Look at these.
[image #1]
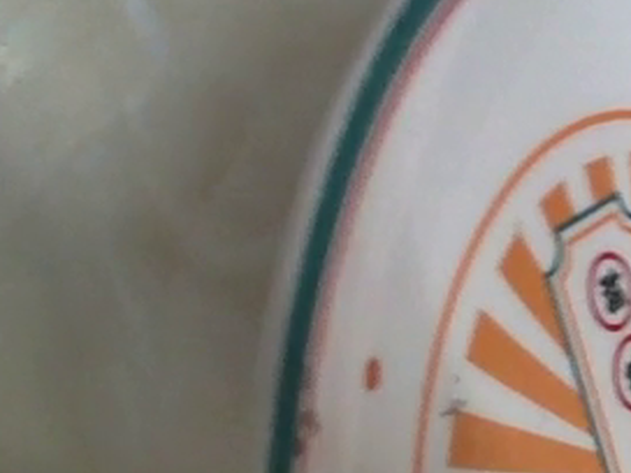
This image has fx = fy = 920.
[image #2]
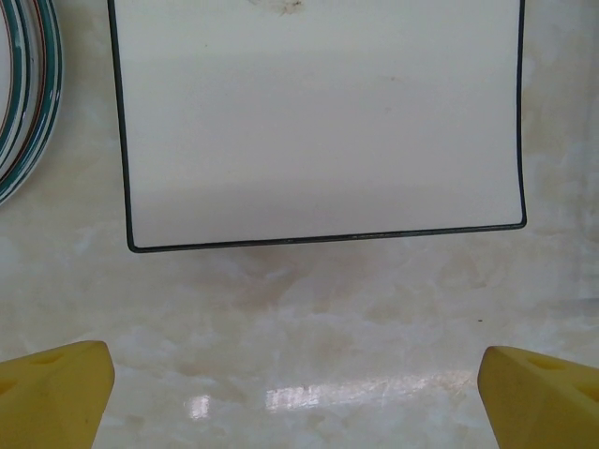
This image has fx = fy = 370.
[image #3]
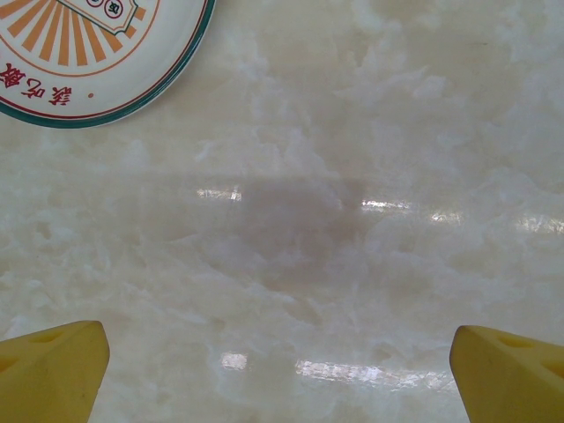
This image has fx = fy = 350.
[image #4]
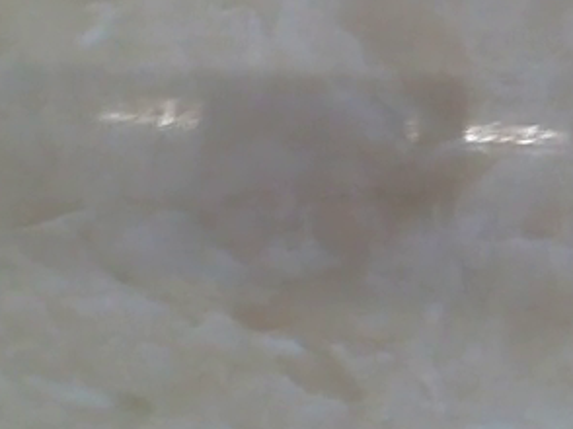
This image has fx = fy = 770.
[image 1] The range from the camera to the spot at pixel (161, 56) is 0.141 metres.
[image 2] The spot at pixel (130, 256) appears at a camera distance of 0.224 metres.
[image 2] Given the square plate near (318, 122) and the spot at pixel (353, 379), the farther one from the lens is the spot at pixel (353, 379).
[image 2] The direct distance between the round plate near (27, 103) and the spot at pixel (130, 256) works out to 0.097 metres.
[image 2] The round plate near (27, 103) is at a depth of 0.174 metres.
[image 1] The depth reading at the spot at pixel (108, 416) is 0.130 metres.
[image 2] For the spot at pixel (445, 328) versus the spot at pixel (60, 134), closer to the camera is the spot at pixel (60, 134).
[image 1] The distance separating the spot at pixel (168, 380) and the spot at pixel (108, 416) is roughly 0.010 metres.
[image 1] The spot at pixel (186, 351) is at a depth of 0.137 metres.
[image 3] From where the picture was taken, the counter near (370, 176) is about 0.231 metres away.
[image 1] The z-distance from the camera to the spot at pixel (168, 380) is 0.135 metres.
